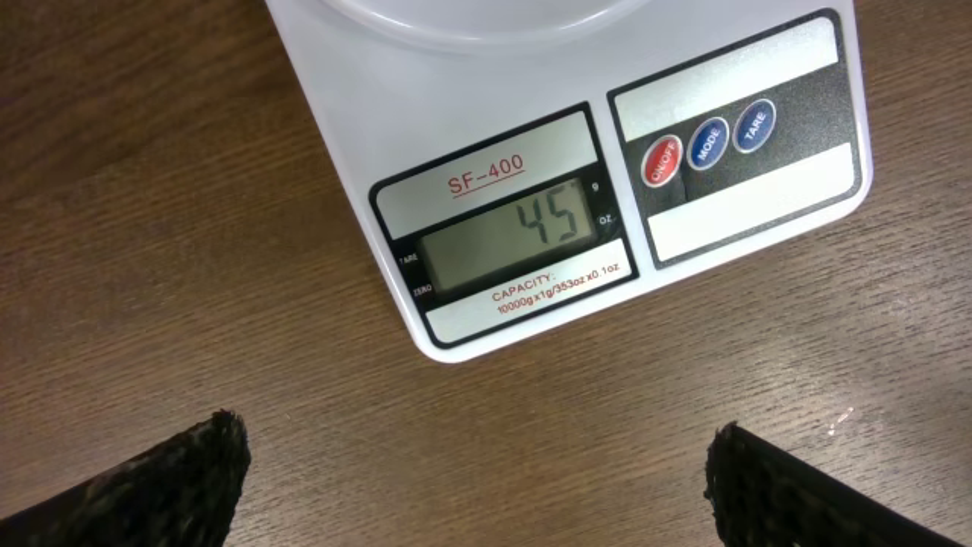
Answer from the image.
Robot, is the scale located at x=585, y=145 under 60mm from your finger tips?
nope

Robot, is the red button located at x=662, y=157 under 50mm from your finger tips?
nope

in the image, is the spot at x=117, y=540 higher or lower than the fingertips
lower

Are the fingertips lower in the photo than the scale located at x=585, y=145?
yep

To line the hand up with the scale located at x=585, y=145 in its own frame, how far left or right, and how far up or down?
right by 30mm and up by 43mm

